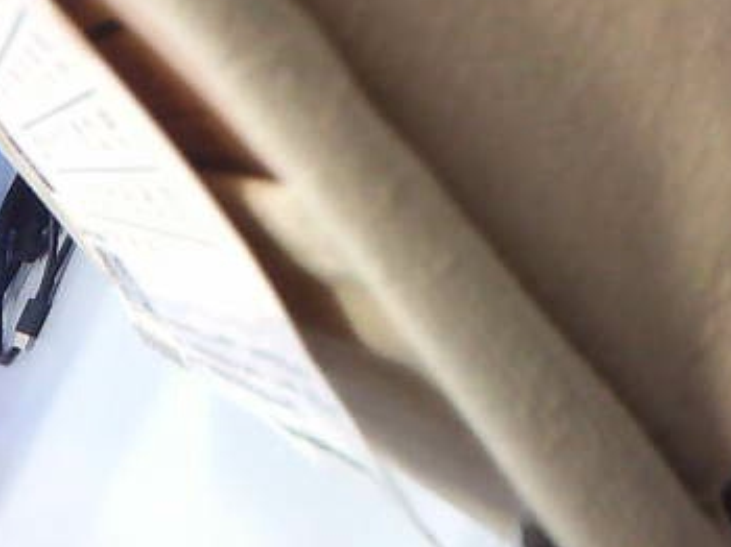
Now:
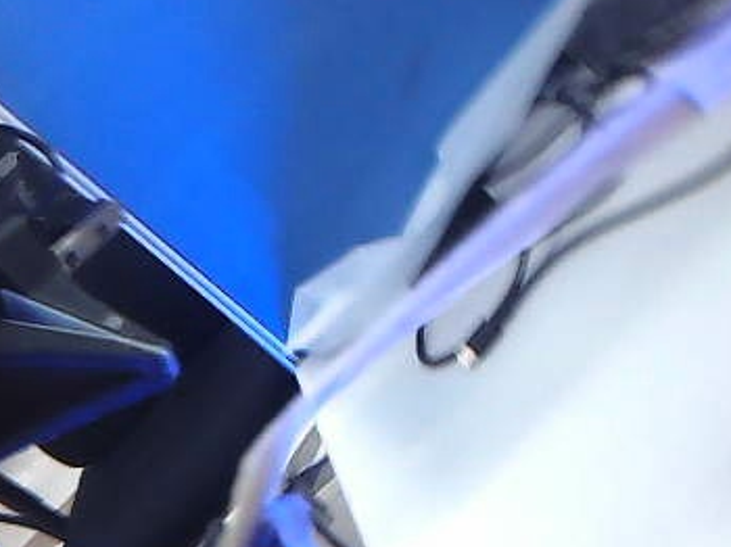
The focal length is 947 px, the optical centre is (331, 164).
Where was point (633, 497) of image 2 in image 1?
[112, 403]
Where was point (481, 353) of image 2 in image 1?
[35, 335]
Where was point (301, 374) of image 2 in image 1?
out of view
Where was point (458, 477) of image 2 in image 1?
[15, 453]
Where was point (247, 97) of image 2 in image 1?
out of view
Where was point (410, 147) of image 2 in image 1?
out of view
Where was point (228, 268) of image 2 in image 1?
out of view
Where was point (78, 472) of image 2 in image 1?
out of view
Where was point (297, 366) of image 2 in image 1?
out of view
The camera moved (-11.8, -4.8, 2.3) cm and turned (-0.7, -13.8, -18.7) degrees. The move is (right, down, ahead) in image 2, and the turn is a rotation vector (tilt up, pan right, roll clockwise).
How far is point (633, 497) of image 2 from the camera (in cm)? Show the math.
Match in image 1: (112, 403)
Lens distortion: small
With the camera's turn undone = (112, 403) rotated by (0.7, 13.8, 18.7) degrees = (280, 339)
Shift in x = 280 − 633 = -353 px
Pixels from centre = 280 − 331 = -51 px
Depth = (focal length × move right − pixels from centre × move ahead) / shift = (947 × (-11.8) − (-51) × 2.3) / (-353) = (-11174.6 − (-117.3)) / (-353) = -11057.3 / (-353) = 31.3 cm
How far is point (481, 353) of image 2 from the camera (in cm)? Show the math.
Match in image 1: (35, 335)
Lens distortion: small
With the camera's turn undone = (35, 335) rotated by (0.7, 13.8, 18.7) degrees = (234, 252)
Shift in x = 234 − 481 = -247 px
Pixels from centre = 234 − 331 = -97 px
Depth = (focal length × move right − pixels from centre × move ahead) / shift = (947 × (-11.8) − (-97) × 2.3) / (-247) = (-11174.6 − (-223.1)) / (-247) = -10951.5 / (-247) = 44.3 cm
